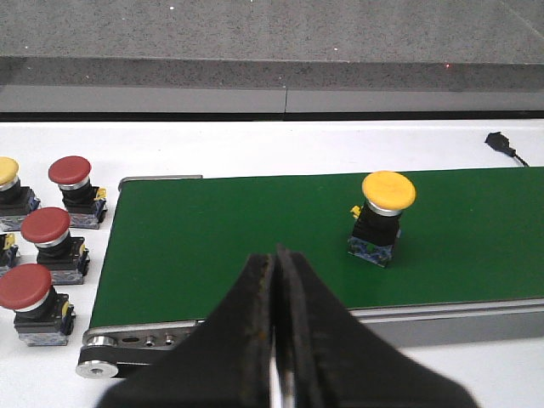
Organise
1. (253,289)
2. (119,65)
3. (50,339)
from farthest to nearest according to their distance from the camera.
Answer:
1. (119,65)
2. (50,339)
3. (253,289)

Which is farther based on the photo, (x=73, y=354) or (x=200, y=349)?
(x=73, y=354)

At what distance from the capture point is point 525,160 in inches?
22.05

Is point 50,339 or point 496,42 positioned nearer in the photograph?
point 50,339

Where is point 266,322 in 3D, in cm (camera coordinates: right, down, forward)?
(-0.1, 2.6, 8.0)

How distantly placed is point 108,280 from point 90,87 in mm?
318

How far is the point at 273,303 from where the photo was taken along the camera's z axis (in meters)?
0.11

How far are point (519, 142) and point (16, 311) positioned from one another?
622 millimetres

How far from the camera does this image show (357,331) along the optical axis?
75 millimetres

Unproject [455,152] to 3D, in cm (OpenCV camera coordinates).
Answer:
(24.6, -4.4, 56.6)

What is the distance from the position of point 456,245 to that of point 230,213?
0.20 m

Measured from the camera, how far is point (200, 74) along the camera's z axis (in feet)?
1.75

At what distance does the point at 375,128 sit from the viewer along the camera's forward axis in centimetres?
59.7

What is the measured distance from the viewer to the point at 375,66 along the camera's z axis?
0.54 metres

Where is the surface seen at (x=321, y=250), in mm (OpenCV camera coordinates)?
(42, 55, 355)

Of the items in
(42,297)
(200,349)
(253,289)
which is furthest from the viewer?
(42,297)

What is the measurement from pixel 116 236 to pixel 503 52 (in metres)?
0.55

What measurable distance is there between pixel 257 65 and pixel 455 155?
11.34 inches

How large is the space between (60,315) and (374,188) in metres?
0.27

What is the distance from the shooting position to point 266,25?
596 millimetres

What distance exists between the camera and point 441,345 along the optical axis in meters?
0.37

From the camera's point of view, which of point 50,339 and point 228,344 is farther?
point 50,339

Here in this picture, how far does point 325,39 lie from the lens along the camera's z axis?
575mm
